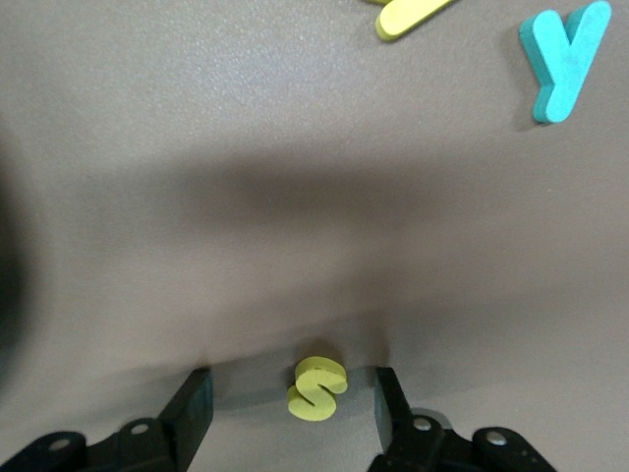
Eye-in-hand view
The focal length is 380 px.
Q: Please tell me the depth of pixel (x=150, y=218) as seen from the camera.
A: The distance between the lens and pixel (x=150, y=218) is 0.130 m.
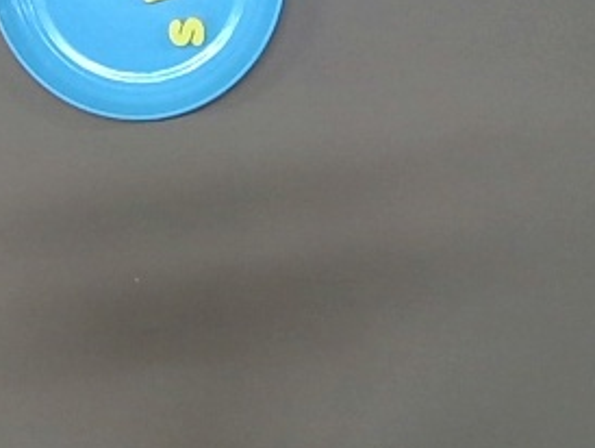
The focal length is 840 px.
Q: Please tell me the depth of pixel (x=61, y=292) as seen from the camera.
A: The distance between the lens and pixel (x=61, y=292) is 0.615 m.
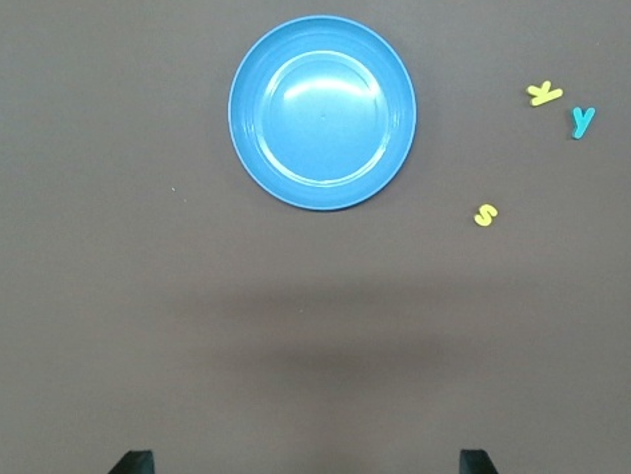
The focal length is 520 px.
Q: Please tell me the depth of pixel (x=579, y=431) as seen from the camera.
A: The distance between the lens and pixel (x=579, y=431) is 0.610 m.
